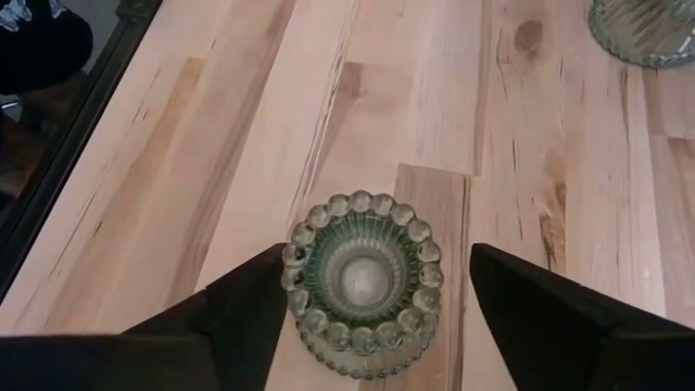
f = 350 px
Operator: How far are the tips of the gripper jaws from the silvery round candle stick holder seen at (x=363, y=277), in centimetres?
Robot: 1.0
